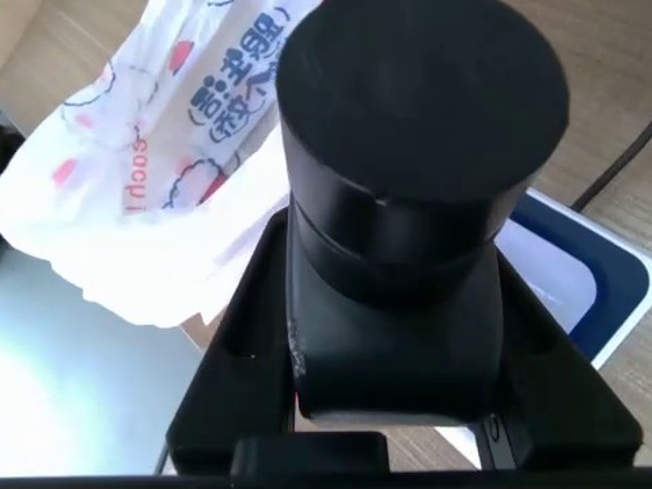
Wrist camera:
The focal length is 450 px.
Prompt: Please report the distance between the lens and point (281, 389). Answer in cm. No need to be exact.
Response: ~8 cm

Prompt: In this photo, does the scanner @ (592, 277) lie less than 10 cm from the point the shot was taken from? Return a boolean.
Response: false

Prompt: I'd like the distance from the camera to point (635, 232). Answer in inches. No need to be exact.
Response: ~8 in

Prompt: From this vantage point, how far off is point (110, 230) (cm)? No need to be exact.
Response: ~24 cm

